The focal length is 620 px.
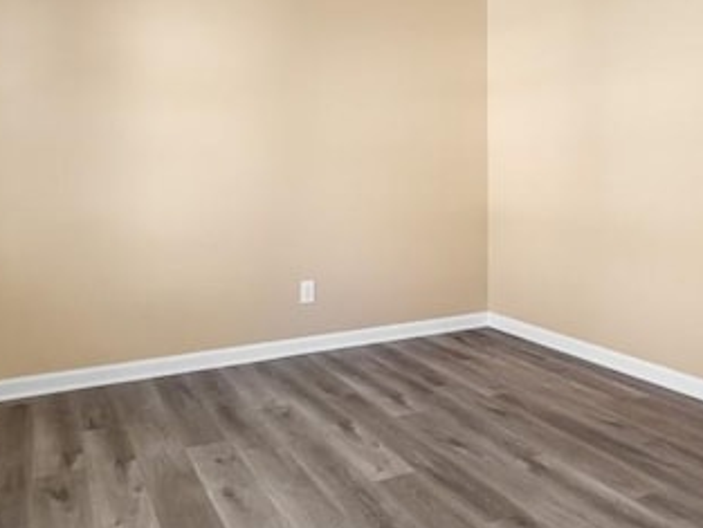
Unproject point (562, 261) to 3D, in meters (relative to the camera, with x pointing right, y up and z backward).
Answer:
(1.27, 0.03, -3.71)

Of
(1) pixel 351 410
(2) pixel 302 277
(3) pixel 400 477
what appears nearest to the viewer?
(3) pixel 400 477

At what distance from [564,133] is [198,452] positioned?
2.63m

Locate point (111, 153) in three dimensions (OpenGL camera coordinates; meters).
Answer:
(-1.23, 0.58, -3.15)

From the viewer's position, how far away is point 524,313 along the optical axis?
13.3 feet

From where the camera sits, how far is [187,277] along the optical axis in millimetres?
3418

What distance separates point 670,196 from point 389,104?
1730 mm

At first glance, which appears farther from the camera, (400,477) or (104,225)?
(104,225)

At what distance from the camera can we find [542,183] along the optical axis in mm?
3807

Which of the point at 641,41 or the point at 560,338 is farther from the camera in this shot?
the point at 560,338

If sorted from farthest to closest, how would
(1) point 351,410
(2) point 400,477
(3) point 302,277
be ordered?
(3) point 302,277, (1) point 351,410, (2) point 400,477

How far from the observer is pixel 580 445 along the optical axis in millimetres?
2532

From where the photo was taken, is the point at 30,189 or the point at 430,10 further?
the point at 430,10

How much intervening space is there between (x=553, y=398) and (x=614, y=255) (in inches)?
35.6

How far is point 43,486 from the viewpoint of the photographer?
7.43ft

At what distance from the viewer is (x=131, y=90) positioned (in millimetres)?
3145

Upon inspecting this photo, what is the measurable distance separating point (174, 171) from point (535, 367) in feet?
7.38

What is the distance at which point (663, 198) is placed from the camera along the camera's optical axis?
3.06m

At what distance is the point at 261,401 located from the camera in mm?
3054

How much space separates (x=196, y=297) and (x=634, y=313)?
2349 mm

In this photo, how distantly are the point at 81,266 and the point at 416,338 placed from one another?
2052mm

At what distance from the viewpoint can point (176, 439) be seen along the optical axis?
8.67 feet

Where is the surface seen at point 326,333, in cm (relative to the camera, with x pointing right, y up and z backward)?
(-15, -40, -384)
